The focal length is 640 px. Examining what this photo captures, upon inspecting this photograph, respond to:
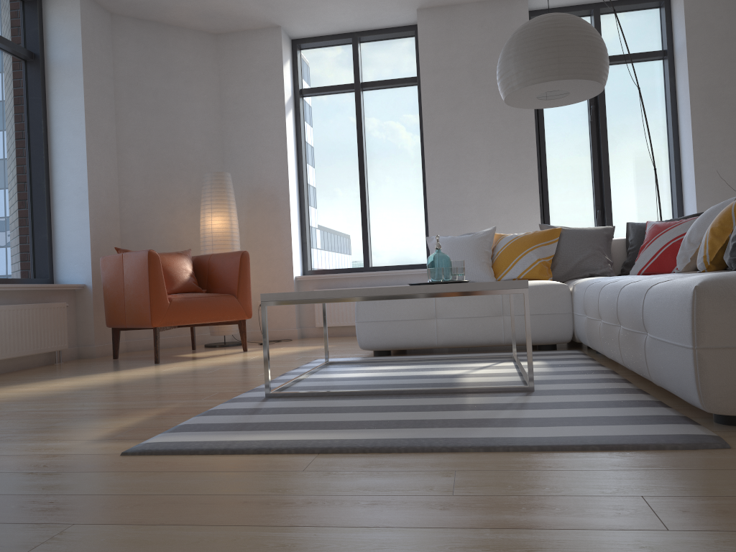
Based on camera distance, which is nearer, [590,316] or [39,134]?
[590,316]

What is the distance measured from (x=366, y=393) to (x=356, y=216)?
4.00 meters

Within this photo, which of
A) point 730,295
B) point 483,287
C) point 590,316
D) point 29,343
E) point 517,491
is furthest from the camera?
point 29,343

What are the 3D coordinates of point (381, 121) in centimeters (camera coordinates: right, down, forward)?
(13, -156, 640)

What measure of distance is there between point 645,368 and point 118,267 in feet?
12.3

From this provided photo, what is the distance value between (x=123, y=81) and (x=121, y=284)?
2090 millimetres

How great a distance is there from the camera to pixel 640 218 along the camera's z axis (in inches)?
235

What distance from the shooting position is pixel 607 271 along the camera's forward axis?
4.41 meters

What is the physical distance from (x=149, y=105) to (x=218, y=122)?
2.15 feet

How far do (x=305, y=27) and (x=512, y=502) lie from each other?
5.73 metres

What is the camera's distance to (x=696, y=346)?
1.73 metres

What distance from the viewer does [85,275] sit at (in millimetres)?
5156

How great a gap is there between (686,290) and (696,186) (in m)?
4.19

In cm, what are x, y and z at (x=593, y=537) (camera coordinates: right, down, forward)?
(38, 44, 108)

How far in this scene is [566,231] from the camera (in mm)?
4624

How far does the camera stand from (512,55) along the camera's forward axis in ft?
11.1

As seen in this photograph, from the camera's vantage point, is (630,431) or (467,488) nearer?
(467,488)

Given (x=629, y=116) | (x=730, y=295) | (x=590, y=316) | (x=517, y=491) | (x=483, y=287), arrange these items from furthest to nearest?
(x=629, y=116) > (x=590, y=316) > (x=483, y=287) > (x=730, y=295) > (x=517, y=491)

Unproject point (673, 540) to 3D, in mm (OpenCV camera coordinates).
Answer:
(507, 437, 1056)

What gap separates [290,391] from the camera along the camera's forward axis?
278cm

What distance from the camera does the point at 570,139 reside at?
6.09m

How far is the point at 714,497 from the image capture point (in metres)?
1.25

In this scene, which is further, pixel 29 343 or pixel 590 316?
pixel 29 343
